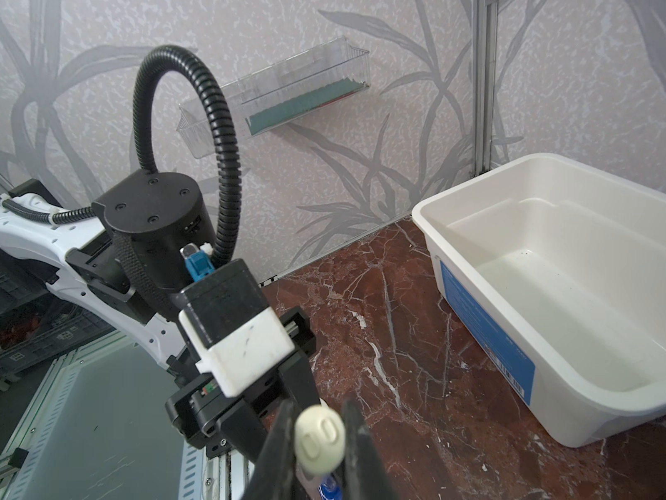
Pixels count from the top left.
Need depth of the point at (393, 178) from the camera.
Options: 109.3 centimeters | 54.5 centimeters | 77.2 centimeters
-> 77.2 centimeters
Which has the larger distance to the camera, the point at (59, 403) or the point at (418, 339)?
Options: the point at (59, 403) | the point at (418, 339)
-> the point at (59, 403)
Quick one: how much further out is the point at (380, 359) than the point at (382, 419)?
Options: 1.1 centimeters | 6.8 centimeters | 3.7 centimeters | 2.0 centimeters
-> 6.8 centimeters
Depth reading at the point at (459, 295)?
Options: 43.0 centimeters | 66.9 centimeters | 103.8 centimeters
-> 43.0 centimeters
distance from camera to the point at (624, 287)?
Options: 24.1 centimeters | 40.9 centimeters | 69.2 centimeters | 117.1 centimeters
-> 40.9 centimeters
